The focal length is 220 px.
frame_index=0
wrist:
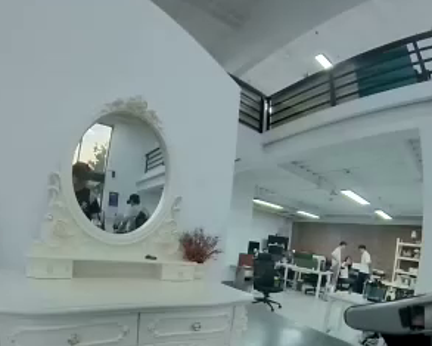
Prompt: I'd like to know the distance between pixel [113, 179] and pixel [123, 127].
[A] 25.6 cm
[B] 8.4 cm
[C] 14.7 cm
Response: [A]

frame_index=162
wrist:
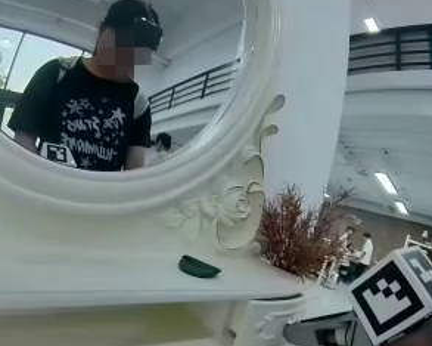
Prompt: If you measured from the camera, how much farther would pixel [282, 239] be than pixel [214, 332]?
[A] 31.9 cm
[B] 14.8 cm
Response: [B]

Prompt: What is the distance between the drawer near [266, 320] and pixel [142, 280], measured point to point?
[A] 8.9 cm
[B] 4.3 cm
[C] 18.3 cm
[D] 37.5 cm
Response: [C]

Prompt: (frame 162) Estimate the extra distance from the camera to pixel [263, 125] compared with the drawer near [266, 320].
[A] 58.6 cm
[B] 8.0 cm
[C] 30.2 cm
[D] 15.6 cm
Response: [D]

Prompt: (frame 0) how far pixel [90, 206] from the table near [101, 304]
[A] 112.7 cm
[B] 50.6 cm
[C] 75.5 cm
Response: [B]

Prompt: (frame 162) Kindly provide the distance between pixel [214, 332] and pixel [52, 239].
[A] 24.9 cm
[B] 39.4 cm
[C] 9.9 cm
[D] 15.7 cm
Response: [A]

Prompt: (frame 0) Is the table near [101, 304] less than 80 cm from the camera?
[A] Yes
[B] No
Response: [A]

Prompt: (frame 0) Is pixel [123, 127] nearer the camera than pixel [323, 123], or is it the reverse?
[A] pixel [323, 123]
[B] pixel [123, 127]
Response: [B]

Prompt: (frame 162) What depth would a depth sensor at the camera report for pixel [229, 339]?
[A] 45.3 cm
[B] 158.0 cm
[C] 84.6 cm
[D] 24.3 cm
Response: [D]

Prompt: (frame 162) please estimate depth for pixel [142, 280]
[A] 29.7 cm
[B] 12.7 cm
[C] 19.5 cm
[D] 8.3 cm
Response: [C]

